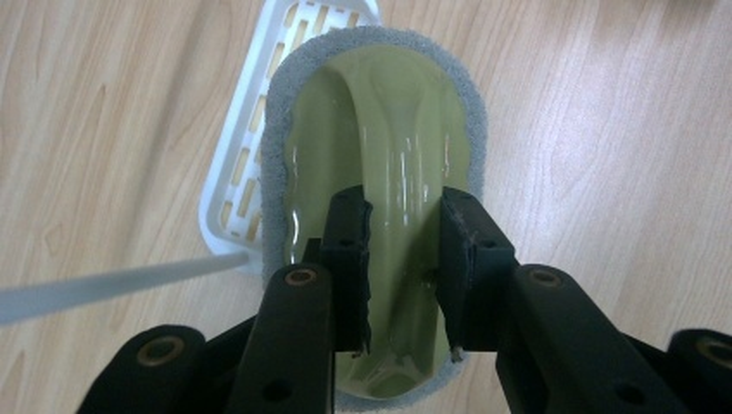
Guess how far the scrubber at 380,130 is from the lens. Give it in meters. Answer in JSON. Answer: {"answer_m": 0.099}
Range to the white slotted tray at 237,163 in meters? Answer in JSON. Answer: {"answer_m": 0.213}
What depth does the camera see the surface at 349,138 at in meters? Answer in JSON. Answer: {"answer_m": 0.109}
